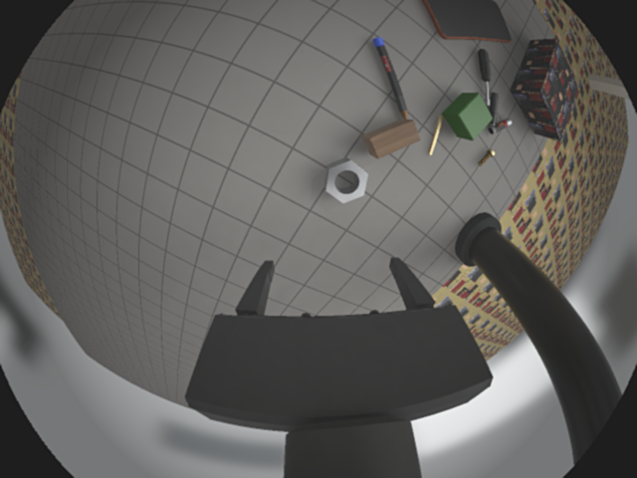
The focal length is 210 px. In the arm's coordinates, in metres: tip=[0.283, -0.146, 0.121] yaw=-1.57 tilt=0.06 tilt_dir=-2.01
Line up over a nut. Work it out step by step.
Nut: at (349, 190)
Spot straight below the gripper: (322, 210)
Offset right in the image ≈ 0.028 m
Offset up in the image ≈ 0.027 m
Image right, in the arm's axes = (cos(yaw), sin(yaw)) = (cos(-1.57), sin(-1.57)) = (0.001, -1.000)
Image up, in the arm's axes = (-sin(yaw), cos(yaw)) = (1.000, 0.001)
Move = offset right * image right + offset up * image up = 0.028 * (0.001, -1.000) + 0.027 * (1.000, 0.001) = (0.027, -0.028) m
Target = tip + move = (0.283, -0.146) + (0.027, -0.028) = (0.310, -0.174) m
Length of the move = sqrt(0.027^2 + (-0.028)^2) = 0.039 m
Lined up before the move (within 0.02 m)? 0.039 >= 0.02, so no
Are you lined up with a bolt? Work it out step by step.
Bolt: at (486, 156)
Spot straight below the gripper: (322, 210)
Offset right in the image ≈ 0.212 m
Offset up in the image ≈ 0.079 m
Image right, in the arm's axes = (cos(yaw), sin(yaw)) = (cos(-1.57), sin(-1.57)) = (0.001, -1.000)
Image up, in the arm's axes = (-sin(yaw), cos(yaw)) = (1.000, 0.001)
Move = offset right * image right + offset up * image up = 0.212 * (0.001, -1.000) + 0.079 * (1.000, 0.001) = (0.079, -0.212) m
Target = tip + move = (0.283, -0.146) + (0.079, -0.212) = (0.362, -0.358) m
Length of the move = sqrt(0.079^2 + (-0.212)^2) = 0.226 m
Lined up (within 0.02 m)? 0.226 >= 0.02, so no
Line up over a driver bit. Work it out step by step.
Driver bit: at (435, 134)
Spot straight below the gripper: (322, 210)
Offset right in the image ≈ 0.126 m
Offset up in the image ≈ 0.093 m
Image right, in the arm's axes = (cos(yaw), sin(yaw)) = (cos(-1.57), sin(-1.57)) = (0.001, -1.000)
Image up, in the arm's axes = (-sin(yaw), cos(yaw)) = (1.000, 0.001)
Move = offset right * image right + offset up * image up = 0.126 * (0.001, -1.000) + 0.093 * (1.000, 0.001) = (0.093, -0.126) m
Target = tip + move = (0.283, -0.146) + (0.093, -0.126) = (0.376, -0.272) m
Length of the move = sqrt(0.093^2 + (-0.126)^2) = 0.157 m
Lined up before the move (within 0.02 m)? 0.157 >= 0.02, so no
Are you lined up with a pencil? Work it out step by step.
Pencil: at (391, 76)
Spot straight below the gripper: (322, 210)
Offset right in the image ≈ 0.068 m
Offset up in the image ≈ 0.148 m
Image right, in the arm's axes = (cos(yaw), sin(yaw)) = (cos(-1.57), sin(-1.57)) = (0.001, -1.000)
Image up, in the arm's axes = (-sin(yaw), cos(yaw)) = (1.000, 0.001)
Move = offset right * image right + offset up * image up = 0.068 * (0.001, -1.000) + 0.148 * (1.000, 0.001) = (0.148, -0.068) m
Target = tip + move = (0.283, -0.146) + (0.148, -0.068) = (0.431, -0.214) m
Length of the move = sqrt(0.148^2 + (-0.068)^2) = 0.163 m
Lined up (within 0.02 m)? 0.163 >= 0.02, so no
